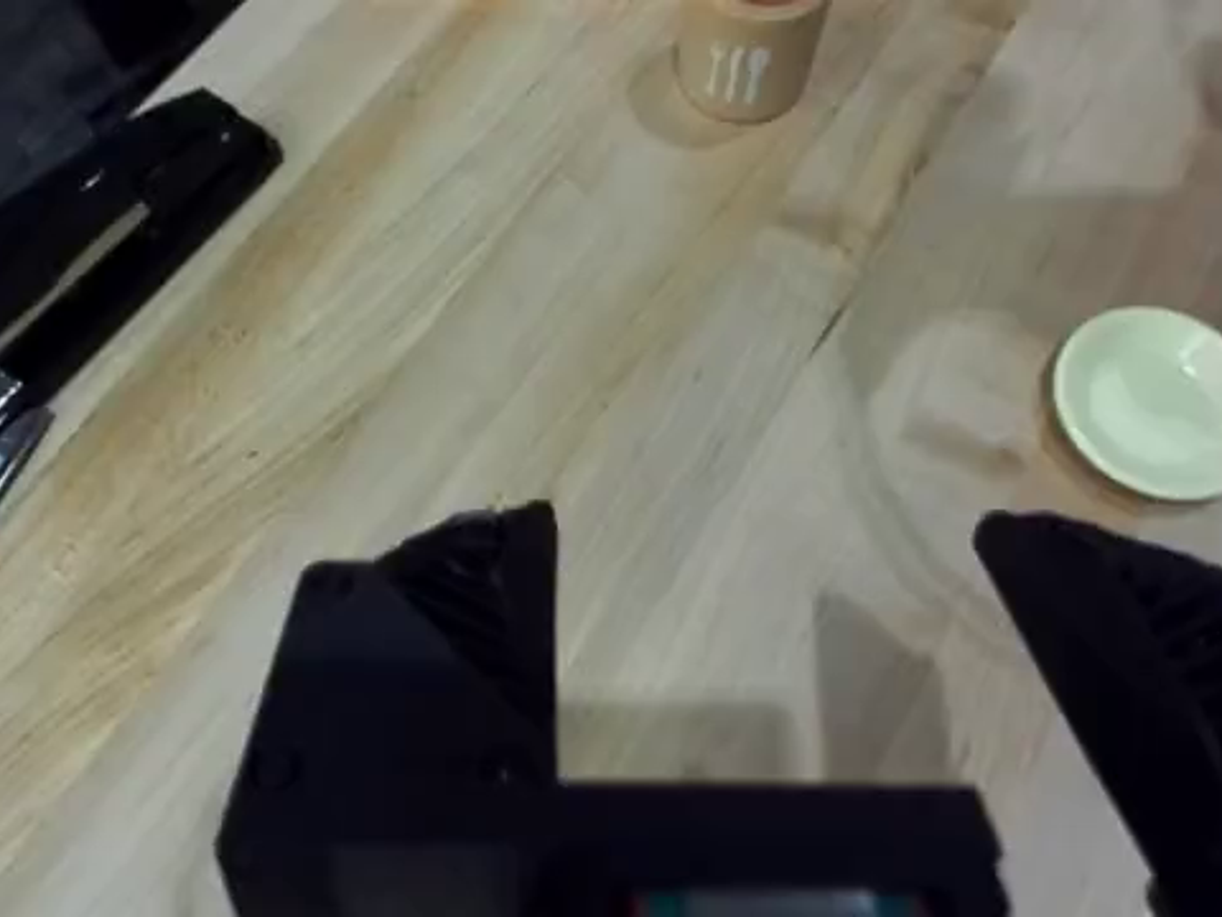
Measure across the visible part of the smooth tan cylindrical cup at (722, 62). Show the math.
Real size ≈ 5.9 cm
Edges: (673, 62), (810, 62)
Apparent size = 810 - 673 = 137 px
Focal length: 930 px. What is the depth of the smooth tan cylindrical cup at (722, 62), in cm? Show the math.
Distance = focal length · real size / apparent size = 930 · 5.9 / 137 = 40.1 cm
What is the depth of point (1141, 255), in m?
0.39
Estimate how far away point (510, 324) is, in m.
0.38
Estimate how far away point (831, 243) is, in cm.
39.2
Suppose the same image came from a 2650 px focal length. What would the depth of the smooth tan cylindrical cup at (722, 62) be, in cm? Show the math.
Distance = focal length · real size / apparent size = 2650 · 5.9 / 137 = 114.1 cm
